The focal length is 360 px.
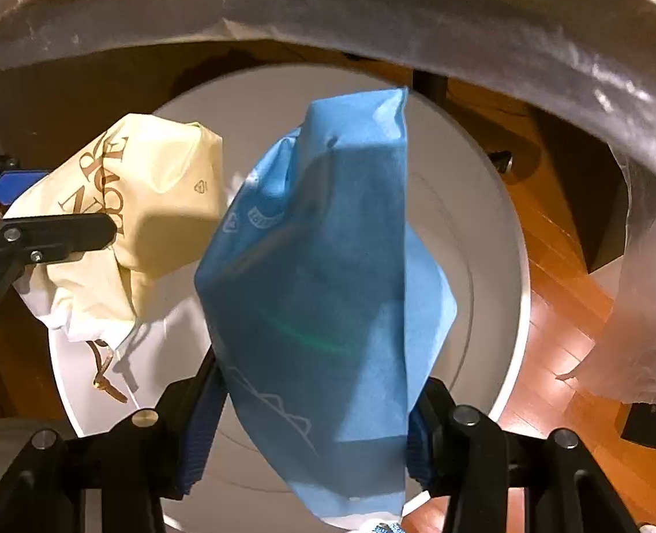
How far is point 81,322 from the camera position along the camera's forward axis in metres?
0.136

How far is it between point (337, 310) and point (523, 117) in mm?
1088

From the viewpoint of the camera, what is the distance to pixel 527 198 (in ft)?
2.732

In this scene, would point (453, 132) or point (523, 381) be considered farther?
point (523, 381)

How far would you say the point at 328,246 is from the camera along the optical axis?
0.075m

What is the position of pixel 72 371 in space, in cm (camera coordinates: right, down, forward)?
(-15.9, 6.6, 17.5)

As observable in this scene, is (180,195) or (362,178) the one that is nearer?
(362,178)

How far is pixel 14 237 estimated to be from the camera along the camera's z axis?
3.95 inches

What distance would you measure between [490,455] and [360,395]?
3.5 centimetres

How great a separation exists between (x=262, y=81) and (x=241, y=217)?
15.9cm

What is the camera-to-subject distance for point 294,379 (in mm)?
87

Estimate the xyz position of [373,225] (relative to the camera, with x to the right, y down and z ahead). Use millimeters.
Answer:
(9, -8, 73)

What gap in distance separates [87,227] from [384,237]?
127mm

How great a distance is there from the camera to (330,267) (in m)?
0.077

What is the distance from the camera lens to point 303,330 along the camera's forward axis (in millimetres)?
83

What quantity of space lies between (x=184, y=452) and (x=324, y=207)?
0.063 m

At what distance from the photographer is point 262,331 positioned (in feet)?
0.283

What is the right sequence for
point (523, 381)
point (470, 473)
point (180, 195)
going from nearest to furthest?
1. point (470, 473)
2. point (180, 195)
3. point (523, 381)

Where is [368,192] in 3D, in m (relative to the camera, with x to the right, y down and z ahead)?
(0.008, -0.015, 0.073)

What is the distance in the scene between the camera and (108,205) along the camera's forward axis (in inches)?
5.18

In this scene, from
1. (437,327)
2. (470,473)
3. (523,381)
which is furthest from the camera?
(523,381)

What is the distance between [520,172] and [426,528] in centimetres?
94.5

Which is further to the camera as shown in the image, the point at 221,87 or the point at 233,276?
the point at 221,87
